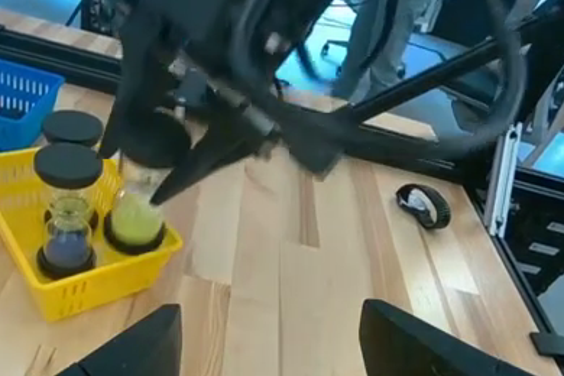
Is the black round cap @ (68,164) narrower than 3.4 centimeters or not? Answer yes or no. no
left or right: which way must the black round cap @ (68,164) shift to be centred horizontally in the frame? right
The spot occupied by the black round cap @ (68,164) is where the yellow tray @ (15,191) needs to end up; what move in the camera's left/right, up/down and forward/back directions gets it there? (in cm) A rough figure will do. right by 7 / up by 1 / back by 7
